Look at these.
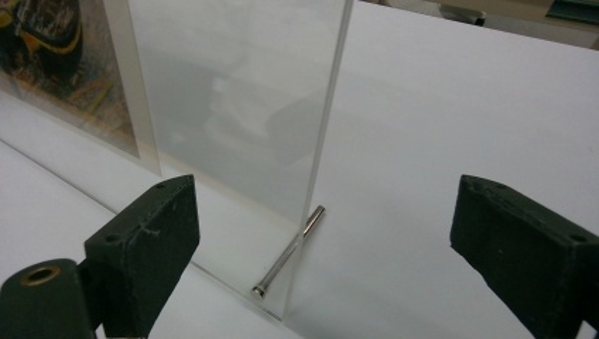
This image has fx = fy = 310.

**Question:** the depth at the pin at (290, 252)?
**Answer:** 6.8 inches.

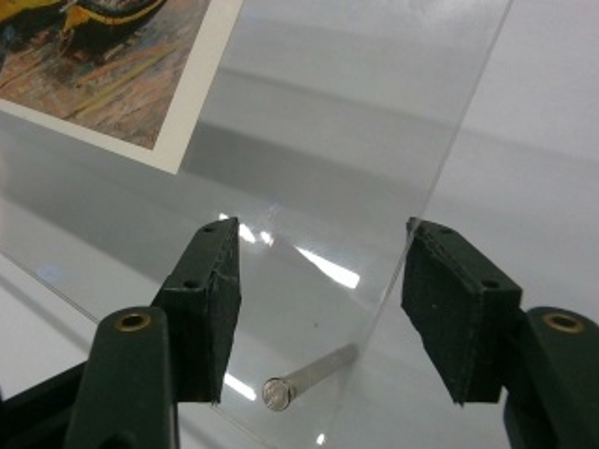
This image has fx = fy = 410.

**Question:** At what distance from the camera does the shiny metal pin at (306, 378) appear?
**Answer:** 6.1 inches.

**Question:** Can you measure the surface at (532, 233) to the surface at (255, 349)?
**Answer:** 5.2 inches.

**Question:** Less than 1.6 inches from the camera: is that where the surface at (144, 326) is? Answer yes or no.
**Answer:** No.

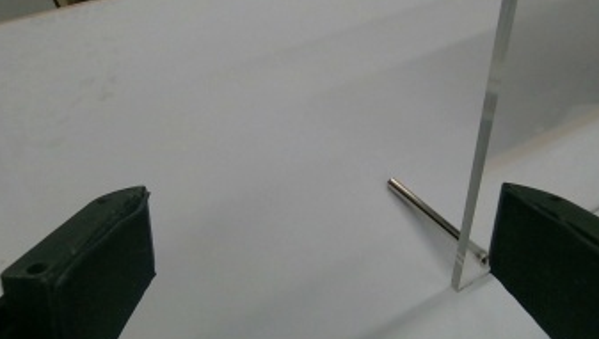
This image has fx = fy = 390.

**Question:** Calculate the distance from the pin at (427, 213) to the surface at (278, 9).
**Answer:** 10.4 inches.

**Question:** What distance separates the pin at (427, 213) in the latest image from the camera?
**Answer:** 8.2 inches.

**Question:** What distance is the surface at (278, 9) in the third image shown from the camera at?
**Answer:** 14.9 inches.

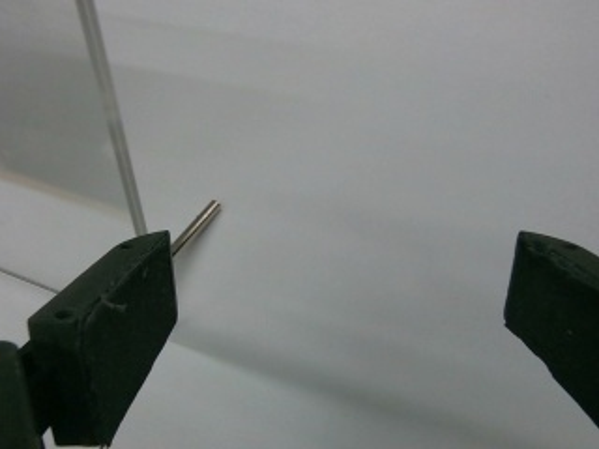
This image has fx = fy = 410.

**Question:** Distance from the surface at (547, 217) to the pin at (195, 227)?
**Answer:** 6.9 inches.

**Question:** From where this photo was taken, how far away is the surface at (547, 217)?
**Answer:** 7.9 inches.

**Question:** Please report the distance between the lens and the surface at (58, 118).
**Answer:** 10.3 inches.

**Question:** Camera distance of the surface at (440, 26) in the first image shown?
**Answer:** 15.5 inches.

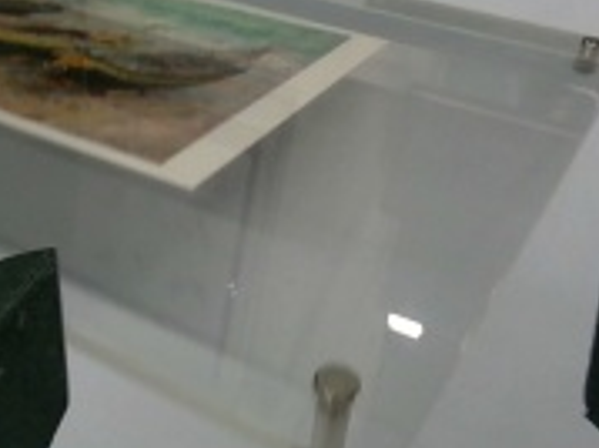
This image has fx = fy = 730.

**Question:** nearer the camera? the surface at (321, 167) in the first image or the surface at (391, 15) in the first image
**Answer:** The surface at (321, 167) in the first image.

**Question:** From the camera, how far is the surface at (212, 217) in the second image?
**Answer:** 8.3 inches.

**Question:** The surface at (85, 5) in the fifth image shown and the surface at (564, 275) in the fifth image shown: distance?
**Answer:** 7.8 inches.

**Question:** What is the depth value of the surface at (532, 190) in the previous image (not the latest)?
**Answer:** 8.4 inches.

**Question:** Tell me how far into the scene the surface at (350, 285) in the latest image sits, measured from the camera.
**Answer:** 8.5 inches.

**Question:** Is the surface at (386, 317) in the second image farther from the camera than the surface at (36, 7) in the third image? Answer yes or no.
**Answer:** No.

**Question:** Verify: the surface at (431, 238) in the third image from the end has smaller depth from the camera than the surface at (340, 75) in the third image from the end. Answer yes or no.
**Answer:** Yes.

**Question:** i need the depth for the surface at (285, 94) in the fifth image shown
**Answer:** 9.1 inches.

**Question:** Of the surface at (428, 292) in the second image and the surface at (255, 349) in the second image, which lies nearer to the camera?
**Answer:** The surface at (428, 292) in the second image.

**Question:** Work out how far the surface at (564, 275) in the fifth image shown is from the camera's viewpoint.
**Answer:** 8.6 inches.

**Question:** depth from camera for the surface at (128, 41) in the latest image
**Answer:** 10.0 inches.

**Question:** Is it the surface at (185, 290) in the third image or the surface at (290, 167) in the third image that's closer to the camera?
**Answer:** The surface at (185, 290) in the third image.

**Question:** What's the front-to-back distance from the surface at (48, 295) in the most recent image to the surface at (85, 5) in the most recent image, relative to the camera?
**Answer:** 7.5 inches.

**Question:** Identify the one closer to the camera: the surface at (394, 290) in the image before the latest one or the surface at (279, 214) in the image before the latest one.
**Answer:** The surface at (394, 290) in the image before the latest one.

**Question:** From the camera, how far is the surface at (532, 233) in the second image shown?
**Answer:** 7.2 inches.

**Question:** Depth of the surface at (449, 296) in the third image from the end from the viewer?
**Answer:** 7.1 inches.

